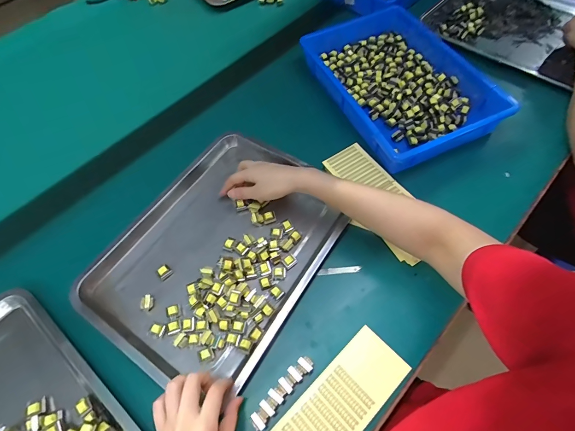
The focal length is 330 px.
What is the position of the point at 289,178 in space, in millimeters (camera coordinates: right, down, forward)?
(2, -53, 469)

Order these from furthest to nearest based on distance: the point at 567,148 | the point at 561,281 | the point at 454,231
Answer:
the point at 567,148 → the point at 454,231 → the point at 561,281

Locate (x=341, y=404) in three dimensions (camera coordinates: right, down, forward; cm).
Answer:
(6.6, 23.4, 40.5)

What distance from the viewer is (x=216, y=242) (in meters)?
0.531

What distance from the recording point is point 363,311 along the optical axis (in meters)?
0.462

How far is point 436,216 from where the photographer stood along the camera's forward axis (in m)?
0.390

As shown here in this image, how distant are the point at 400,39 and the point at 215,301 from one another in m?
0.643

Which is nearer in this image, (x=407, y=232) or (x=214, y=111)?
(x=407, y=232)

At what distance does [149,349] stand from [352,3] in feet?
2.690

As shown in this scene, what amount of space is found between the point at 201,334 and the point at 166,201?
243mm

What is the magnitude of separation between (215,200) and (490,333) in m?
0.427

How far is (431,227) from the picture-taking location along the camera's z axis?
0.388 metres

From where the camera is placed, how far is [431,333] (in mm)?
420

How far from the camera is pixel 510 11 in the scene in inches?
27.05

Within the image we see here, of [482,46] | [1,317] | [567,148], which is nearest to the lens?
[1,317]

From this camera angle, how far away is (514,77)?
66.9 cm

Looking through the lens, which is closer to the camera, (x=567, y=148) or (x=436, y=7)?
(x=567, y=148)

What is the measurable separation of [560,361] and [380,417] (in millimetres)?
247

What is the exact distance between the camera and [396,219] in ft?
1.357

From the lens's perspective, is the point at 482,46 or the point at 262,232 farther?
the point at 482,46

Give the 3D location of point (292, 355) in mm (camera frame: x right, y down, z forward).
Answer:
(6, 186, 433)

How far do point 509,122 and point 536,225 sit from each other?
29.8 centimetres

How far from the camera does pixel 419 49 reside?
671 millimetres
